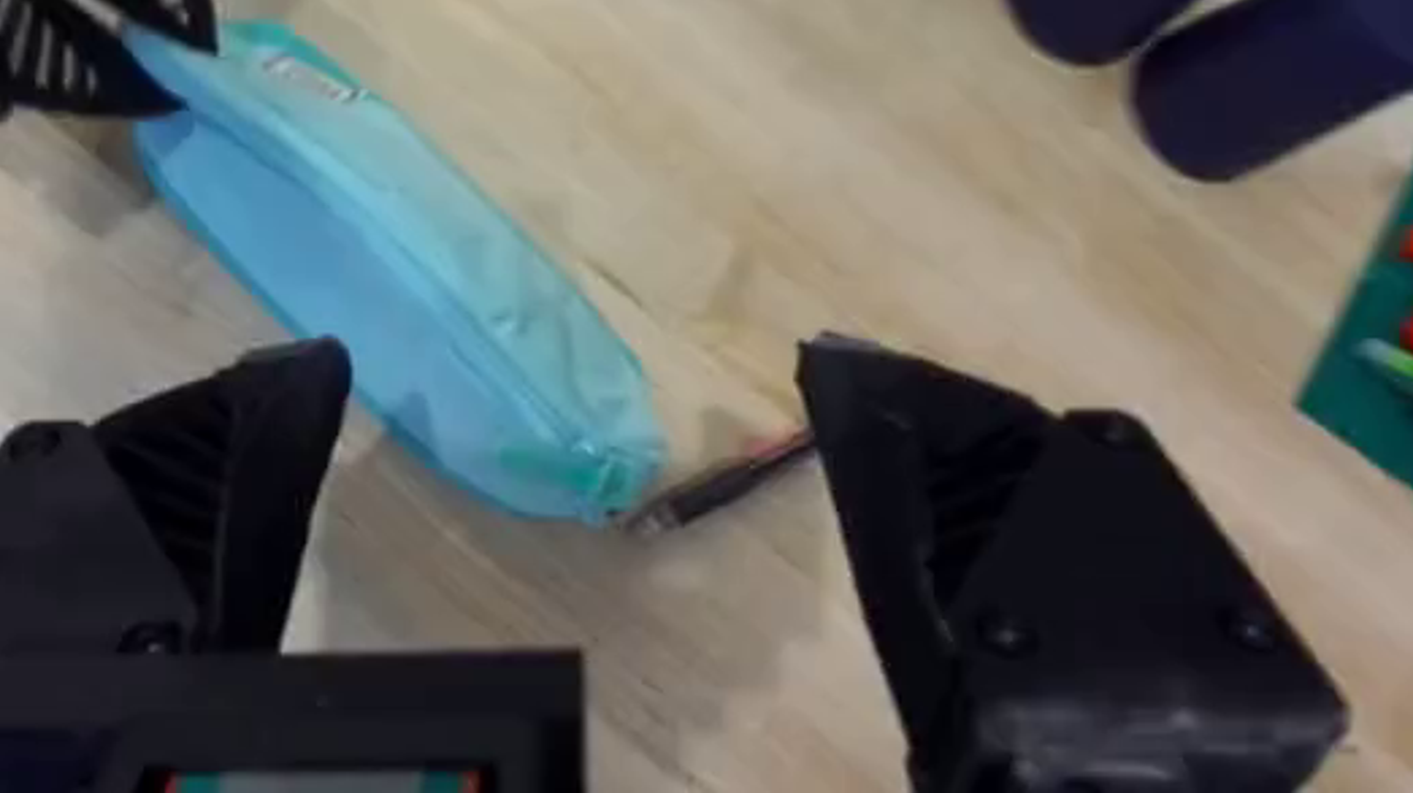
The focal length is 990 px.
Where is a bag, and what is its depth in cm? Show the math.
Pixel: (407, 307)
Edge pixels: (158, 36), (636, 504)
Apparent size = √((636 − 158)² + (504 − 36)²) = 669 px
Real size ≈ 20.7 cm
Depth = focal length × real size ÷ apparent size = 990 × 20.7 ÷ 669 = 30.6 cm
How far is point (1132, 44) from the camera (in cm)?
42.8
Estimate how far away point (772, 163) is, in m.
0.416
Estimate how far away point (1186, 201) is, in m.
0.437
